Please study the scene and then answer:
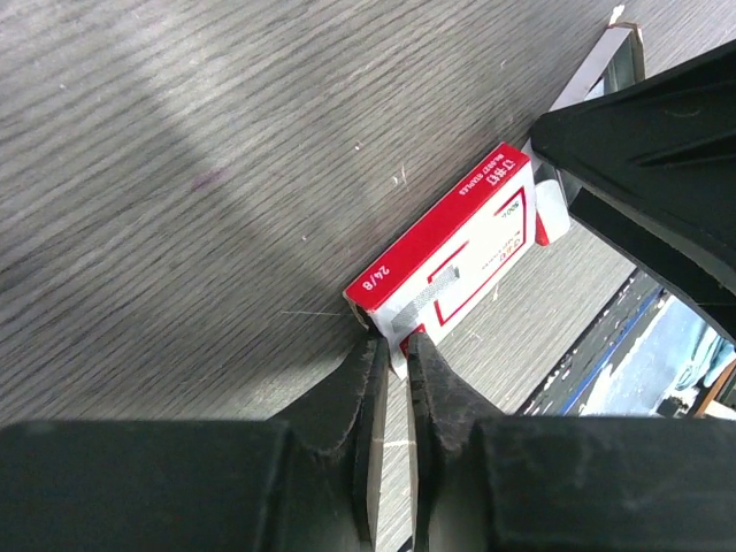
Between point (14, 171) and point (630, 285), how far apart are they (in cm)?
34.8

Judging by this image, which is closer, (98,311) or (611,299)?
(98,311)

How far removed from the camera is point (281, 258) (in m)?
0.113

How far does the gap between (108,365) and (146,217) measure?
0.030 m

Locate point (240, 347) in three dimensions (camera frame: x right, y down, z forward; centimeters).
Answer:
(-2.9, 1.7, 11.7)

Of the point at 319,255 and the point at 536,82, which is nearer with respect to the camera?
the point at 319,255

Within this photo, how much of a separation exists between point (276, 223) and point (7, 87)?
0.165 feet

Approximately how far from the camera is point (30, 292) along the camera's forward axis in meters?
0.082

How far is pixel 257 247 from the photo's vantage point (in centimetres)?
10.7

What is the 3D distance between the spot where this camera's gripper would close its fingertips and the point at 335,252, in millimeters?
39

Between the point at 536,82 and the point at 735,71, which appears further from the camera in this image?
the point at 536,82

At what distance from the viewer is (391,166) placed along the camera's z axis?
4.86 inches

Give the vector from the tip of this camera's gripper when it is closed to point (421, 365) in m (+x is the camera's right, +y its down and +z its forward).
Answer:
(0.004, 0.000, -0.042)

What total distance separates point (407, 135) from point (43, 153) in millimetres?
76

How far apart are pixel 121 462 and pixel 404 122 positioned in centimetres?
10.3

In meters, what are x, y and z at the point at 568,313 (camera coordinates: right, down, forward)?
(0.111, 0.021, 0.268)

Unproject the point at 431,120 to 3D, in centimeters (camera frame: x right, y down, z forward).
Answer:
(1.6, -4.0, 12.6)

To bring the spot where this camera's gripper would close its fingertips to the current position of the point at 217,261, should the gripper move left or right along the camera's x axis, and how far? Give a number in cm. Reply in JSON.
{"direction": "left", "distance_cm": 3.7}

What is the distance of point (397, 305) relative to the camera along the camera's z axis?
0.133 metres

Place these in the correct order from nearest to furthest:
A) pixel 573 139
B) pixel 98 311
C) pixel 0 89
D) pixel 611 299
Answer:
1. pixel 0 89
2. pixel 98 311
3. pixel 573 139
4. pixel 611 299

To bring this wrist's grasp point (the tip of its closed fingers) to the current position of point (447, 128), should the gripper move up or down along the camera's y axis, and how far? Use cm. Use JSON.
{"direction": "up", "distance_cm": 5.8}

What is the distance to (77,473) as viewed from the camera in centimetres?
3.3

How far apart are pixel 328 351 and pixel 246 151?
0.208 feet

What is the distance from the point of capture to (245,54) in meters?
0.087

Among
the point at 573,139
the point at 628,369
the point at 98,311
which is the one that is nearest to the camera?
the point at 98,311

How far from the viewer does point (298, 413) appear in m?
0.082

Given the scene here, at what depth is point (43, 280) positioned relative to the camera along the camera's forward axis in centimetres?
8.2
